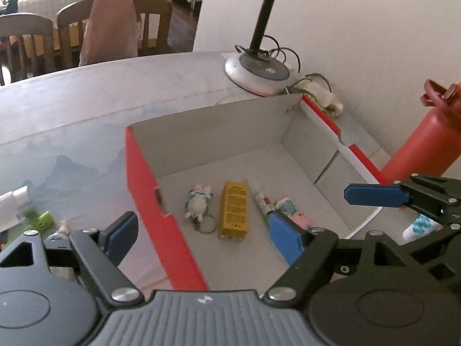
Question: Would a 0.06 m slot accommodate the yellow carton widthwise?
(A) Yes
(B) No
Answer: A

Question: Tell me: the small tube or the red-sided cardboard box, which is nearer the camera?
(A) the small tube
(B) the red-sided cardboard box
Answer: B

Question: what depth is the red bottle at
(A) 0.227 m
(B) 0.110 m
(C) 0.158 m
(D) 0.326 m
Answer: D

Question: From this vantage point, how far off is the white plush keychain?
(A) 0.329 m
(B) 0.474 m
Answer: A

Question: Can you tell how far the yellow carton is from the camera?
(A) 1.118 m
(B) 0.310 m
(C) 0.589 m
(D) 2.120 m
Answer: B

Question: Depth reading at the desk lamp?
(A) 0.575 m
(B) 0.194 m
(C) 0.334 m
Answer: A

